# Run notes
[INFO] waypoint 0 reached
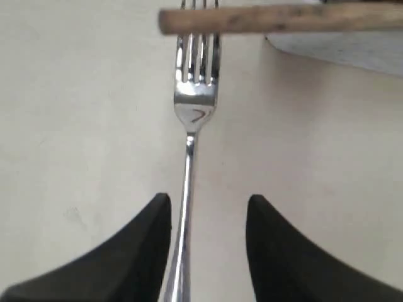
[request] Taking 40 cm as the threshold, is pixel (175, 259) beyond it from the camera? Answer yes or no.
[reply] no
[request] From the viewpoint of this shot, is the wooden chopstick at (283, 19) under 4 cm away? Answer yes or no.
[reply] no
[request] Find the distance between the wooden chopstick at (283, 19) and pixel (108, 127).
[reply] 13.7 cm
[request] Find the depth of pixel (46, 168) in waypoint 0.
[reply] 18.9 cm
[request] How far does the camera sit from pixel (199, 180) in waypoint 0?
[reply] 18.6 cm
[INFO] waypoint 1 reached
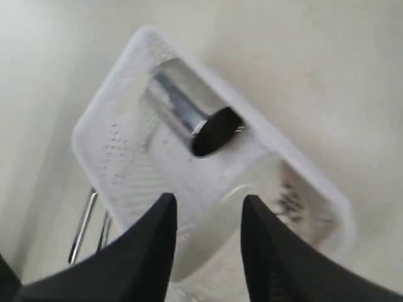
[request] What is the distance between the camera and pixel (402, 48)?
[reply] 23.3 cm
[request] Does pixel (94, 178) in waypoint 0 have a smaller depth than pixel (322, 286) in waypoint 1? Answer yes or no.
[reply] no
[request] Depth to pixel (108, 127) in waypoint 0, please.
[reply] 18.3 cm
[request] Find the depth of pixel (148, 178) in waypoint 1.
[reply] 33.8 cm
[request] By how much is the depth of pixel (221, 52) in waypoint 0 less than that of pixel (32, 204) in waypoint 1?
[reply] 31.1 cm
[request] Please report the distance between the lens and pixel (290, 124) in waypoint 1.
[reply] 27.4 cm
